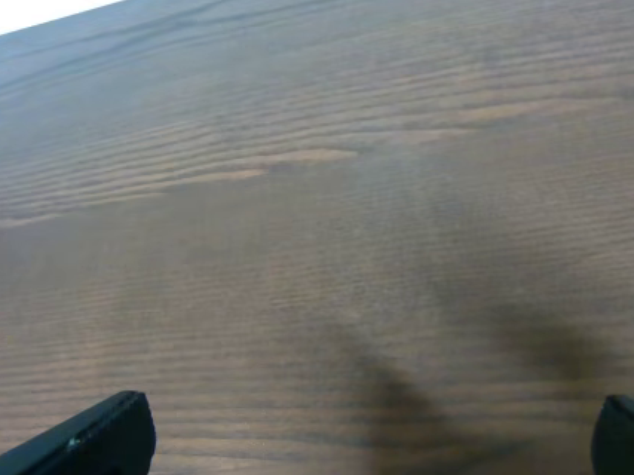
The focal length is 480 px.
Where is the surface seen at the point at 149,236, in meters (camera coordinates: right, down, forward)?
(-0.105, 0.000, 0.319)

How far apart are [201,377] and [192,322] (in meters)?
0.034

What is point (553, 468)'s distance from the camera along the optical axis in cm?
16.8

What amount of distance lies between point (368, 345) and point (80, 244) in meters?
0.217

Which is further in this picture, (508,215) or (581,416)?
(508,215)

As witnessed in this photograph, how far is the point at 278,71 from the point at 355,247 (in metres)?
0.198

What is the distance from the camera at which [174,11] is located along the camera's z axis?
534 millimetres

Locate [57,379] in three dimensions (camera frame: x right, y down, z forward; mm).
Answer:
(-139, 77, 273)

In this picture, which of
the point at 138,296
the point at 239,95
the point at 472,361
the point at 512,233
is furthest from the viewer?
the point at 239,95

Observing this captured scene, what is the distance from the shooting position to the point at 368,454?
0.636 feet

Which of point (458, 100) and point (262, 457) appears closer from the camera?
point (262, 457)

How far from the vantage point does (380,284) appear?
0.242 meters

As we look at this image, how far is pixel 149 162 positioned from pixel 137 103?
0.090 m

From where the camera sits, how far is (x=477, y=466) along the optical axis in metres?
0.177

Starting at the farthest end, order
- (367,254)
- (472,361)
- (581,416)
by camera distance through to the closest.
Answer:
(367,254) > (472,361) > (581,416)

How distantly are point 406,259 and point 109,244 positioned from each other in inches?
7.78

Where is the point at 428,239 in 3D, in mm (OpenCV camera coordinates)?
(59, 1, 249)

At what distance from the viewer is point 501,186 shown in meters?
0.254

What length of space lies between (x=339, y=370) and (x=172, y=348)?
0.307ft

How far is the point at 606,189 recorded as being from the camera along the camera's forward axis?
0.758 feet

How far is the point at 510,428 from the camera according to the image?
0.596ft

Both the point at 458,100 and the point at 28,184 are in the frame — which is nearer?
the point at 458,100

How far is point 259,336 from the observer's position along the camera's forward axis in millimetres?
247
